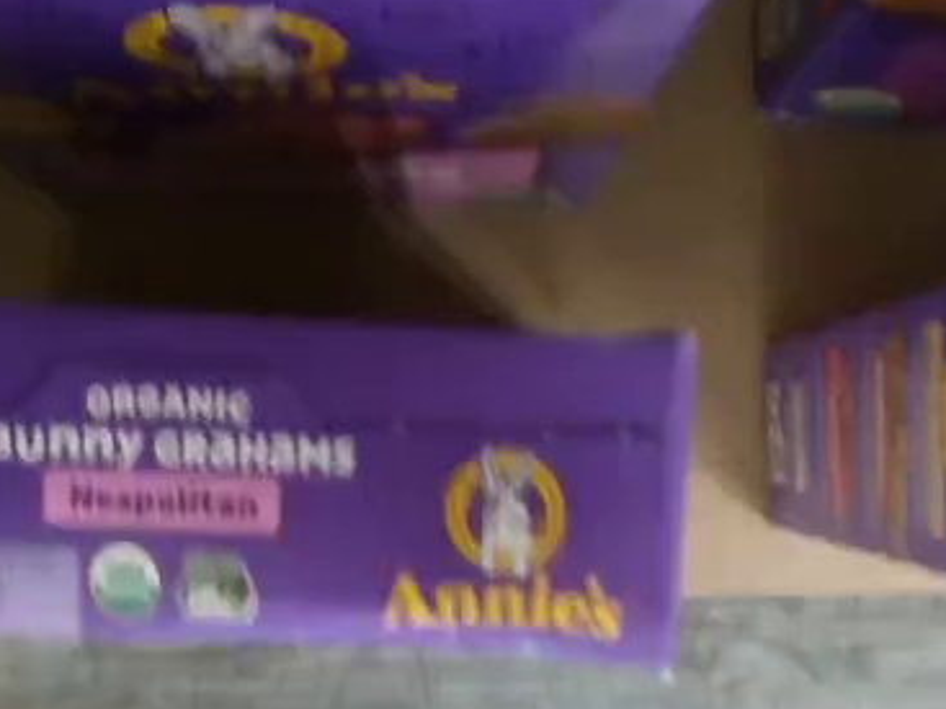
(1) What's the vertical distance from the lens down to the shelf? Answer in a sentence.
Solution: The lens's height over the shelf is 40.5 cm.
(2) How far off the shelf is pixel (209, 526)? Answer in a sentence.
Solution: Pixel (209, 526) is 20.3 cm above the shelf.
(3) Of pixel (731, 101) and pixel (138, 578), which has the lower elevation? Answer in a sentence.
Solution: Of pixel (731, 101) and pixel (138, 578), pixel (731, 101) is lower.
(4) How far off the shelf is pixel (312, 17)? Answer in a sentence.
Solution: Measured up from the shelf, pixel (312, 17) is at 18.1 cm.
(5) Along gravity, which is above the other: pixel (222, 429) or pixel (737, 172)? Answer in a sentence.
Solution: Of pixel (222, 429) and pixel (737, 172), pixel (222, 429) is higher.
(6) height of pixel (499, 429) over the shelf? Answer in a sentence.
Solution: Pixel (499, 429) is 20.2 cm above the shelf.
